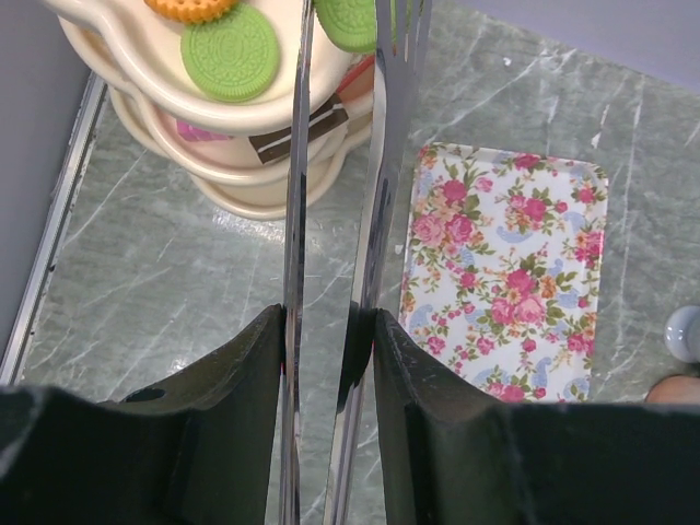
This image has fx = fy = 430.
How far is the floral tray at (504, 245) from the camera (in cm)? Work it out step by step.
True size ≈ 21.2 cm
Opposite edges: (404, 264), (598, 285)
Size in pixels = √((598 - 404)² + (285 - 264)²) = 195 px
Depth = focal length × true size / size in pixels = 430 × 21.2 / 195 = 46.7 cm
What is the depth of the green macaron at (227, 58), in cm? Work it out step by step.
True size ≈ 4.3 cm
Opposite edges: (189, 75), (275, 37)
Size in pixels = √((275 - 189)² + (75 - 37)²) = 94 px
Depth = focal length × true size / size in pixels = 430 × 4.3 / 94 = 19.7 cm
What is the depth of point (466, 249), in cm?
45.5
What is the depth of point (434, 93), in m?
0.454
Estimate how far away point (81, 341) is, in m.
0.425
